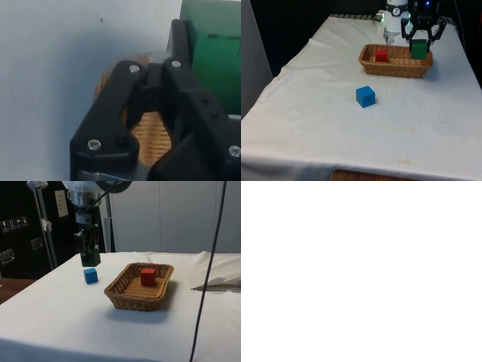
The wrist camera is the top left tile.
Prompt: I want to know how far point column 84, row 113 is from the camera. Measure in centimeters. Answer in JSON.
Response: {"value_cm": 46.7}

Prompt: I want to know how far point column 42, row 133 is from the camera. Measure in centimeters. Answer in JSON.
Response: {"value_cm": 47.8}

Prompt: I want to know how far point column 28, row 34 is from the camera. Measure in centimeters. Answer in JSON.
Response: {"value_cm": 43.0}

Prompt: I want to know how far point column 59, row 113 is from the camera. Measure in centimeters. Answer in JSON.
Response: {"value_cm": 46.7}

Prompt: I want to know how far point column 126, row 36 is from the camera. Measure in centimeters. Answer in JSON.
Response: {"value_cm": 42.8}

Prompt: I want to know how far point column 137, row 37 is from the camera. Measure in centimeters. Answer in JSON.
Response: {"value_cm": 42.8}

